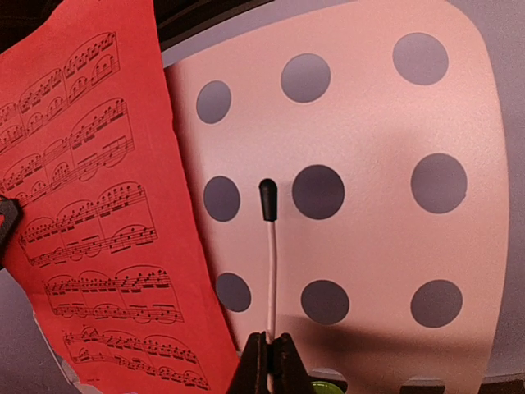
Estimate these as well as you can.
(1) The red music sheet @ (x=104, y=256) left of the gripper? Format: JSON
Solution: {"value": true}
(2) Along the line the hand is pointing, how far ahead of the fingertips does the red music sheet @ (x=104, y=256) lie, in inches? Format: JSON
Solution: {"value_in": 2.2}
